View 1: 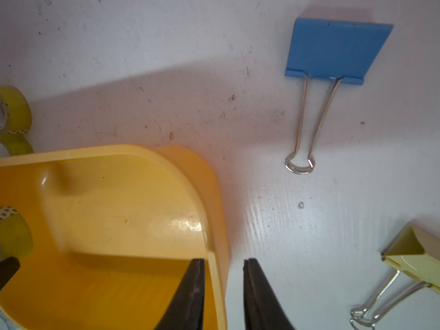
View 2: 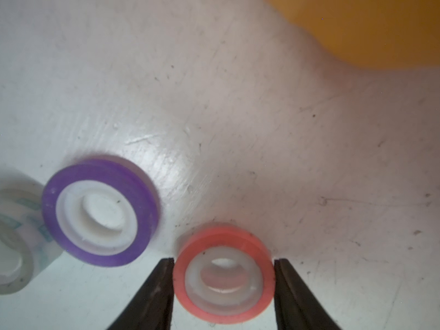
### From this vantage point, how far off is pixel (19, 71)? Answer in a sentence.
The distance from the camera to pixel (19, 71) comes out to 83 mm.

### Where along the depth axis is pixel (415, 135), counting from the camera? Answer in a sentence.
The depth at pixel (415, 135) is 80 mm.

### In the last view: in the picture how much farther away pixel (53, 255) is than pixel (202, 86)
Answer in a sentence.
The depth of pixel (53, 255) minus the depth of pixel (202, 86) comes out to 25 mm.

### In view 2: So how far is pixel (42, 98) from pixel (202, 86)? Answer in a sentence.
distance from pixel (42, 98) to pixel (202, 86) is roughly 72 mm

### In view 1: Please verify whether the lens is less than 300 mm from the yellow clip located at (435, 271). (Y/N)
Y

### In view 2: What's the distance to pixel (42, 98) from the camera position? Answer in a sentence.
Looking through the camera, pixel (42, 98) is about 86 mm away.

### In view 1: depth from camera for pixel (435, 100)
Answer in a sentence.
The depth at pixel (435, 100) is 114 mm.

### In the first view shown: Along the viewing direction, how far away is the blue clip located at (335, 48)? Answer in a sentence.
Seen from the camera, the blue clip located at (335, 48) lies at a depth of 111 mm.

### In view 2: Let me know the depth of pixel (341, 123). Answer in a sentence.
Pixel (341, 123) has a depth from the camera of 81 mm.

